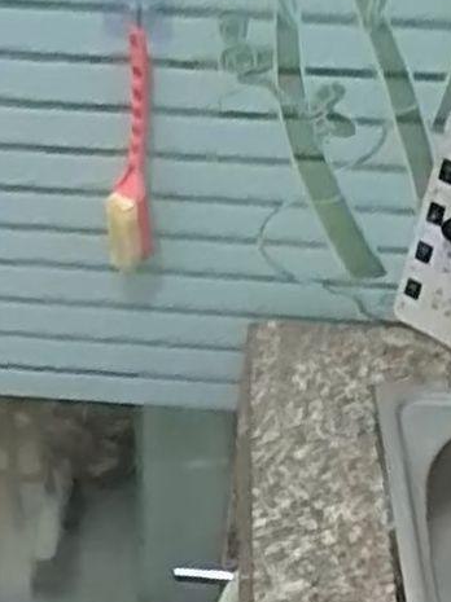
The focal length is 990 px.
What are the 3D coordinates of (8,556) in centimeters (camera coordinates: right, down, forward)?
(-39.7, 46.6, 174.3)

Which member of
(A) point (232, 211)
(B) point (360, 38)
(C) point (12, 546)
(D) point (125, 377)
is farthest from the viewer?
(C) point (12, 546)

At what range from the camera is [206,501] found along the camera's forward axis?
131.1 cm

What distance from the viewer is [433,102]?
887mm

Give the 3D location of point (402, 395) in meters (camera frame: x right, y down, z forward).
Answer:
(0.158, 0.086, 0.893)

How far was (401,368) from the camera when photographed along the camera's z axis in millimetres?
925

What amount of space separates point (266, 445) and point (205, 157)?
0.26 m

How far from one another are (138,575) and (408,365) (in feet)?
2.18

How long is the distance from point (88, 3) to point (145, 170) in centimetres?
14.5

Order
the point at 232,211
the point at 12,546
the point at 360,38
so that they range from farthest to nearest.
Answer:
the point at 12,546, the point at 232,211, the point at 360,38

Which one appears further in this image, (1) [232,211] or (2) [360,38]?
(1) [232,211]

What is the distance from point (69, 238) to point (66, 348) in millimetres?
146

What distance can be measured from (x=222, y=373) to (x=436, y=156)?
1.028ft

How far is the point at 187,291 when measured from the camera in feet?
3.20

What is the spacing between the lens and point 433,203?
2.911ft

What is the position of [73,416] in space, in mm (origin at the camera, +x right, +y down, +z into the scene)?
(-260, 197, 1664)

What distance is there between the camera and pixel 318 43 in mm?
848

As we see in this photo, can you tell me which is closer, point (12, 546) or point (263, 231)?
point (263, 231)

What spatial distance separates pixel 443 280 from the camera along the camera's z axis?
0.92 metres

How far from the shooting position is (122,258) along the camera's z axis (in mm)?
933

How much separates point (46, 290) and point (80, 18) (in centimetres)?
26.5

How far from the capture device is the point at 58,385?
3.507 feet

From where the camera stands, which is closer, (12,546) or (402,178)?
(402,178)
